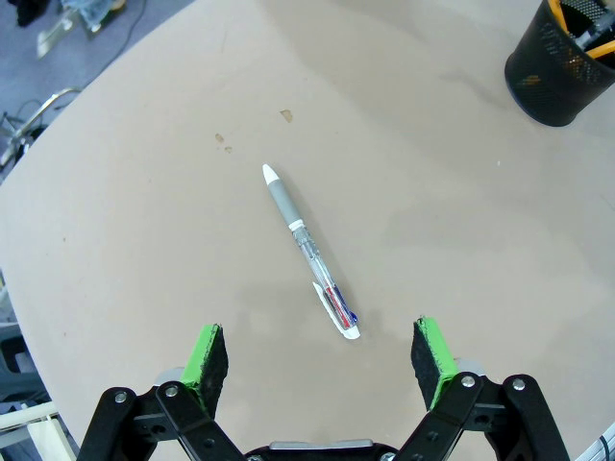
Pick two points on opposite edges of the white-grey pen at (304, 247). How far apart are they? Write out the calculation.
Real size ≈ 13.9 cm
Edges: (262, 169), (355, 339)
Size in the image = sqrt((355 - 262)^2 + (339 - 169)^2) = 194 px
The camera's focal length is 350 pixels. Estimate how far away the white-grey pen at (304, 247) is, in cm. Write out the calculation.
Depth = focal length * real size / size in the image = 350 * 13.9 / 194 = 25.1 cm
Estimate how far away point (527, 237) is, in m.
0.227
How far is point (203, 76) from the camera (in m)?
0.280
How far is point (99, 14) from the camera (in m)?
1.335
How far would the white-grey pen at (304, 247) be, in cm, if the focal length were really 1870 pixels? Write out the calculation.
Depth = focal length * real size / size in the image = 1870 * 13.9 / 194 = 134.0 cm
